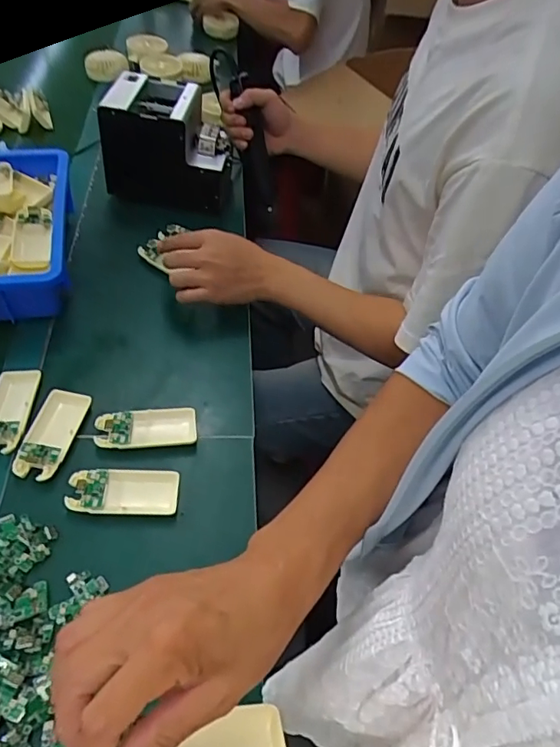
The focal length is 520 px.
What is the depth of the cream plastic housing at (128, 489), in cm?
52.1
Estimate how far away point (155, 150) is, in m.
0.772
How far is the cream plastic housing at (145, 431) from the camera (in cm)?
57.3
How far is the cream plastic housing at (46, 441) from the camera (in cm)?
55.2
